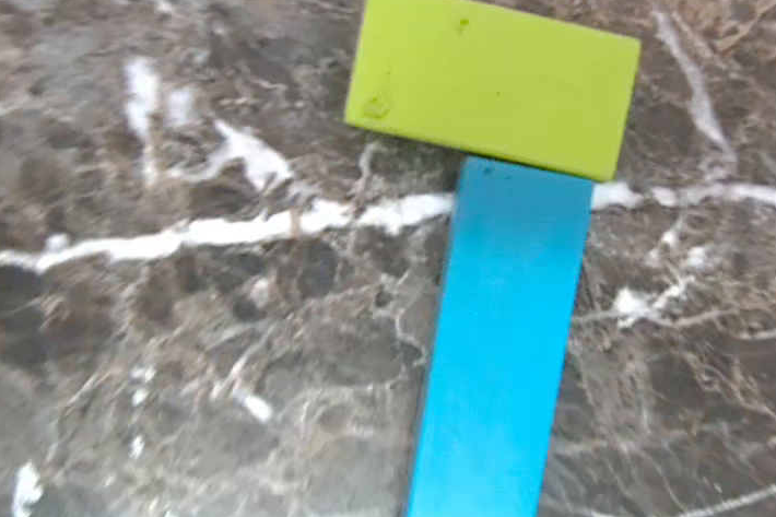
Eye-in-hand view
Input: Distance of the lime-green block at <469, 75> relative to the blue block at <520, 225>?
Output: Best guess: 3.2 cm.
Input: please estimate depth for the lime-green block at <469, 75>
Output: About 15.8 cm from the camera.
